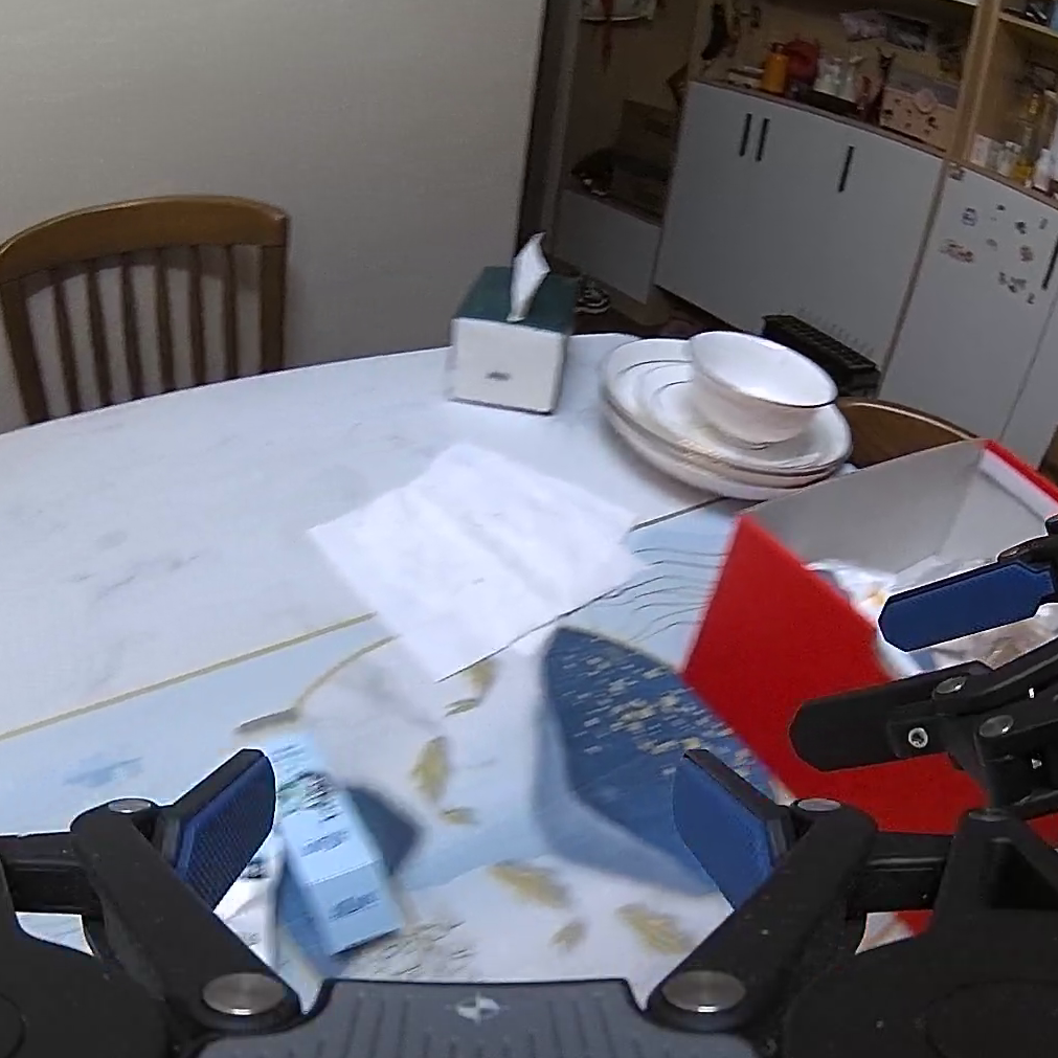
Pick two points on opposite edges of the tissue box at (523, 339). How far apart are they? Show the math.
True size ≈ 8.6 cm
Edge pixels: (451, 328), (567, 347)
Apparent size = sqrt((567 - 451)^2 + (347 - 328)^2) = 118 px
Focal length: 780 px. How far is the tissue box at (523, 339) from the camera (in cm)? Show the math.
Distance from the camera = focal length * true size / apparent size = 780 * 8.6 / 118 = 56.8 cm
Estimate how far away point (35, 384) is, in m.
1.007
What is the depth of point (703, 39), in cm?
216.9
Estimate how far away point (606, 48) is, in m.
2.542
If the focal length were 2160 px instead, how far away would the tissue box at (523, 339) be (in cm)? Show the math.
Distance from the camera = focal length * true size / apparent size = 2160 * 8.6 / 118 = 157.4 cm
